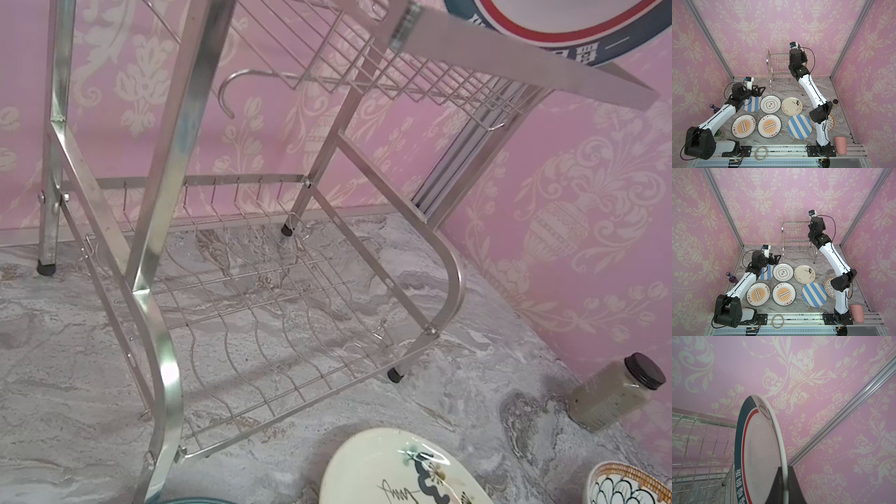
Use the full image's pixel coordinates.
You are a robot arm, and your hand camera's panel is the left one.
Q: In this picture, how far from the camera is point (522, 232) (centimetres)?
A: 83.4
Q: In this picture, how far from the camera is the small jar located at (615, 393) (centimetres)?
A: 60.7
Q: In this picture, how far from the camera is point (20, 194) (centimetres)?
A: 40.8
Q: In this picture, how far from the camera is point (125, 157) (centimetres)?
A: 45.3
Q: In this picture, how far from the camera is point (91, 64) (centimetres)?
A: 37.6
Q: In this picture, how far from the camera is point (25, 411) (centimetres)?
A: 30.1
